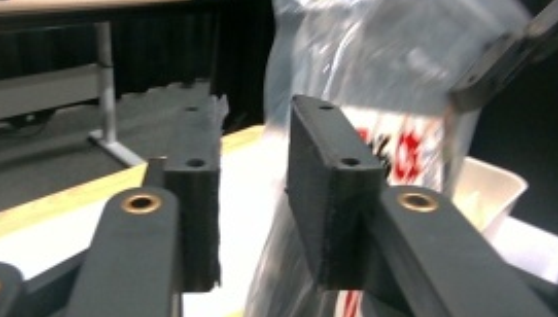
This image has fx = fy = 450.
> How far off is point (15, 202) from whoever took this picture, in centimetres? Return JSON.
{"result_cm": 156}
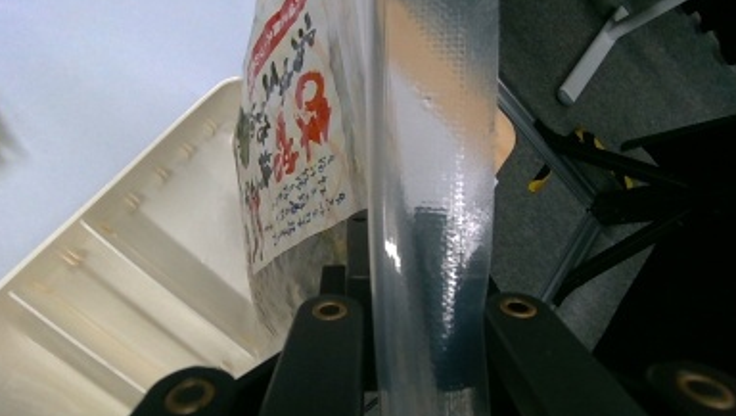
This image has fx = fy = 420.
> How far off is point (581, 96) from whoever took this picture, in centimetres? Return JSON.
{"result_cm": 149}
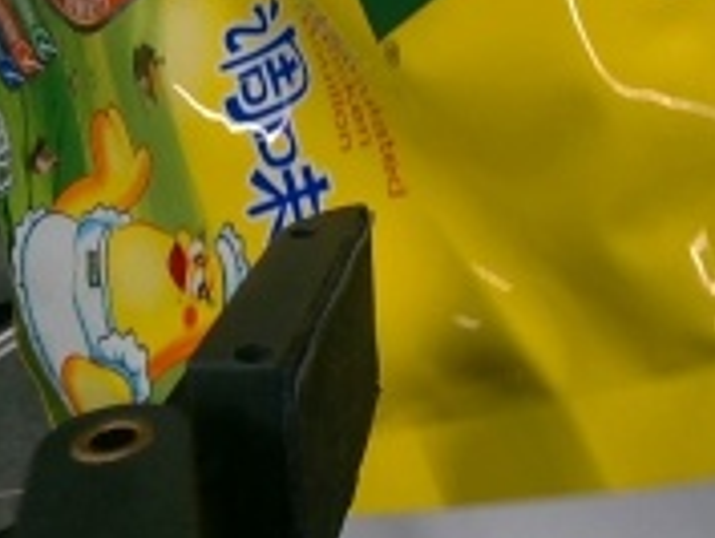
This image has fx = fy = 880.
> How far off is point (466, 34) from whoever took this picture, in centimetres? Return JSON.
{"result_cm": 11}
